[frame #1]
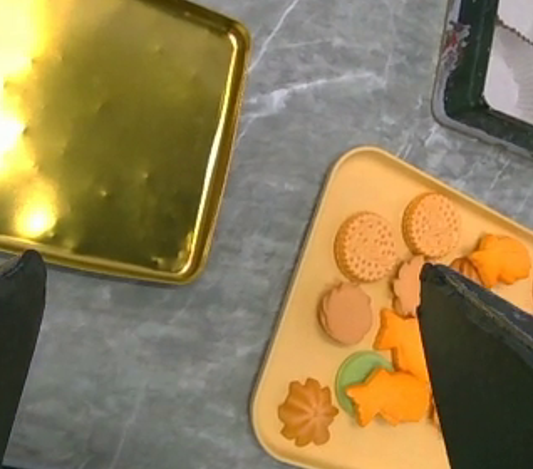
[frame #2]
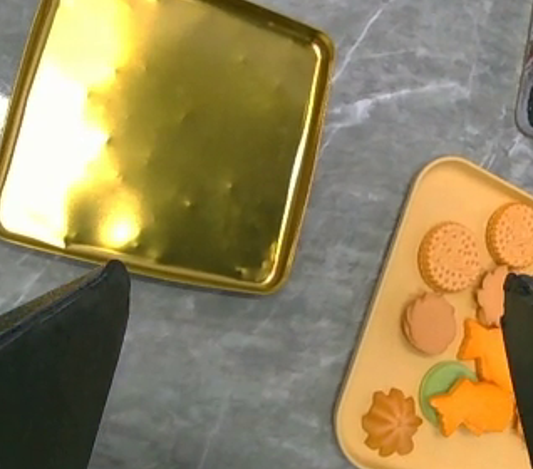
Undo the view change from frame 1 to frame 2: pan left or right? Right
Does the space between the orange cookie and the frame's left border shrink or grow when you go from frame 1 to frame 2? Grow
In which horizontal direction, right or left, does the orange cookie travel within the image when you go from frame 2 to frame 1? Left
